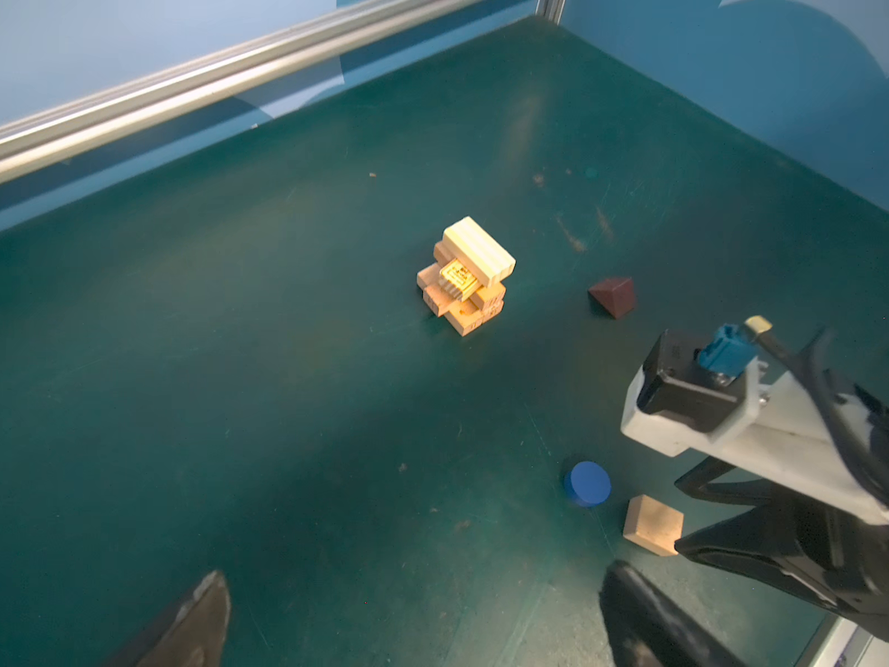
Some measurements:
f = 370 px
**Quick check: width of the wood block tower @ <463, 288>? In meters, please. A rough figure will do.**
0.08 meters, roughly.

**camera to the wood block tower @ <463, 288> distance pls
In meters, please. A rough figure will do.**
The depth is 0.31 meters.

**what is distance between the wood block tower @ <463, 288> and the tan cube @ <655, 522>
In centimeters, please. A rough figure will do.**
I get 22 centimeters.

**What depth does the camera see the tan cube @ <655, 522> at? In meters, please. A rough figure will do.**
It's 0.27 meters away.

